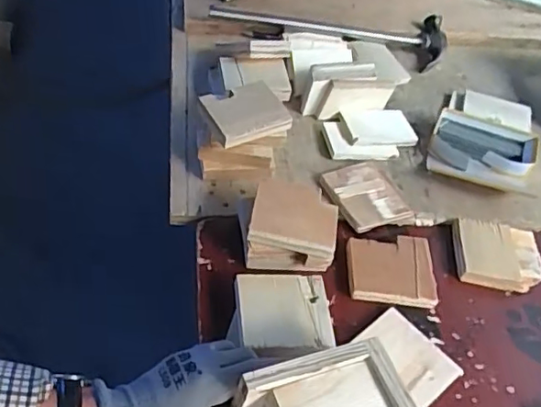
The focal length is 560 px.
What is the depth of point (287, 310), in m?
0.56
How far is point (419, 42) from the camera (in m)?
0.82
